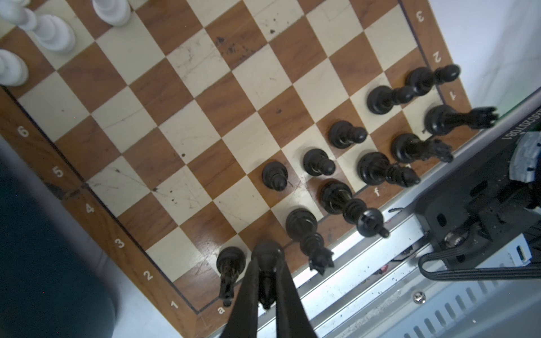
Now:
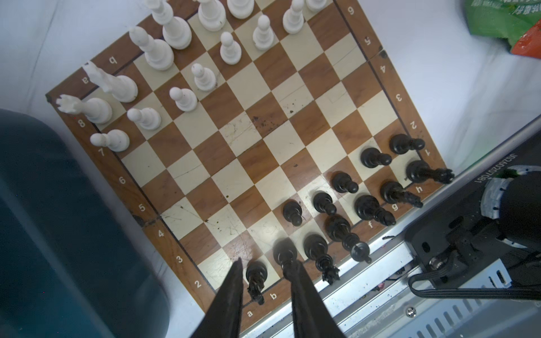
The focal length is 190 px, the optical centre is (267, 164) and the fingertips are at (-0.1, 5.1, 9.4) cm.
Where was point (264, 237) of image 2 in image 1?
[237, 210]
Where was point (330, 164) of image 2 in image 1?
[326, 110]
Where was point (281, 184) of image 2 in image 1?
[259, 137]
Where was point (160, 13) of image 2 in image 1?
out of view
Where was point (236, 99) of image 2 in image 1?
[190, 9]
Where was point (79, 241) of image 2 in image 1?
out of view
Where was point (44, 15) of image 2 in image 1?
out of view
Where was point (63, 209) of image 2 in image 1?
out of view
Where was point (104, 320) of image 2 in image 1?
out of view
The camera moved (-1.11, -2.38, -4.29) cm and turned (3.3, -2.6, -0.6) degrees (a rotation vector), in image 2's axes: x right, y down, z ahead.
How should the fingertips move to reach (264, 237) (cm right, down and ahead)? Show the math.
Match in image 1: (237, 210)
Lens distortion: small
With the camera's turn undone = (237, 210) rotated by (-3.3, 2.6, 0.6) degrees = (245, 221)
Parallax in x = 245 - 264 = -19 px
Pixels from centre = 245 - 267 = -22 px
Depth = (focal length * move right - pixels from centre * move ahead) / parallax = (190 * (-1.11) - (-22) * (-4.29)) / (-19) = (-210.9 - 94.38) / (-19) = -305.28 / (-19) = 16.1 cm
Right of the camera ≈ -0.3 cm
Down from the camera ≈ 5.8 cm
Offset = (right, down, depth) - fingertips = (-0.3, 5.8, 16.1) - (-0.1, 5.1, 9.4) = (-0.2, 0.7, 6.7) cm
Would closing now pinch that exact spot? no
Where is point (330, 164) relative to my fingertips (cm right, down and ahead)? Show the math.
Match in image 1: (326, 110)
Lens distortion: small
With the camera's turn undone = (326, 110) rotated by (-3.3, 2.6, 0.6) degrees = (335, 122)
Parallax in y = 122 - 164 = -42 px
Pixels from centre = 122 - 164 = -42 px
Depth = (focal length * move down - pixels from centre * move ahead) / parallax = (190 * (-2.38) - (-42) * (-4.29)) / (-42) = (-452.2 - 180.18) / (-42) = -632.38 / (-42) = 15.1 cm
Right of the camera = (x - centre x) * depth / focal length = (330 - 267) * 15.1 / 190 = 5.0 cm
Down from the camera = (y - centre y) * depth / focal length = (164 - 164) * 15.1 / 190 = 0.0 cm
Offset = (right, down, depth) - fingertips = (5.0, 0.0, 15.1) - (-0.1, 5.1, 9.4) = (5.1, -5.1, 5.7) cm
Would closing now pinch that exact spot? no
